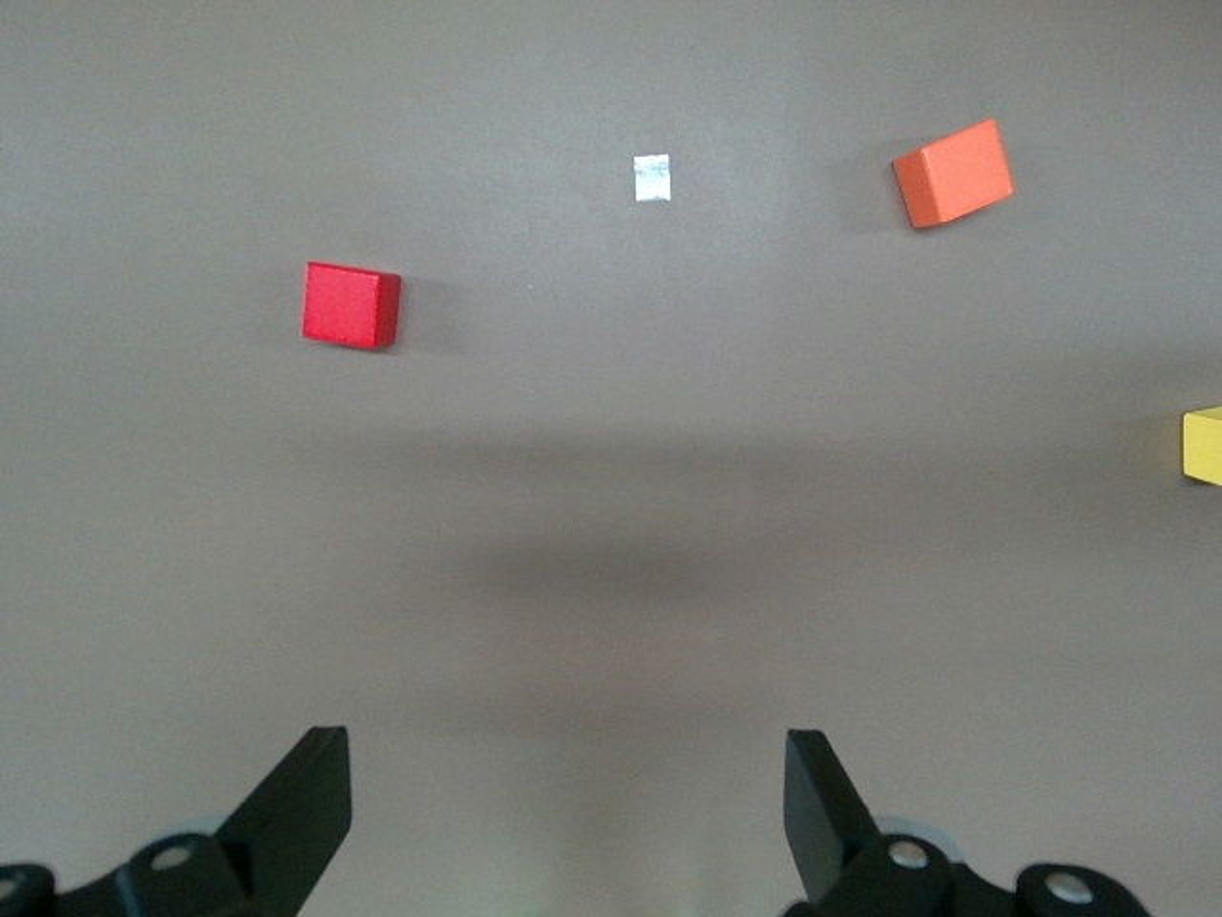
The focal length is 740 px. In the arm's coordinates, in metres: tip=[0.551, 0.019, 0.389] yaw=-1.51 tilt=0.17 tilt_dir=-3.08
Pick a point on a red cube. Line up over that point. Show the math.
Red cube: at (350, 306)
Going straight down, the gripper lands at: (601, 415)
Offset right in the image ≈ -0.164 m
Offset up in the image ≈ 0.083 m
Image right, in the arm's axes = (cos(yaw), sin(yaw)) = (cos(-1.51), sin(-1.51)) = (0.061, -0.998)
Image up, in the arm's axes = (-sin(yaw), cos(yaw)) = (0.998, 0.061)
Move = offset right * image right + offset up * image up = -0.164 * (0.061, -0.998) + 0.083 * (0.998, 0.061) = (0.073, 0.169) m
New position = tip + move = (0.551, 0.019) + (0.073, 0.169) = (0.624, 0.188) m
Distance to move = sqrt(0.073^2 + 0.169^2) = 0.184 m
Lined up before moving (within 0.02 m)? 0.184 >= 0.02, so no
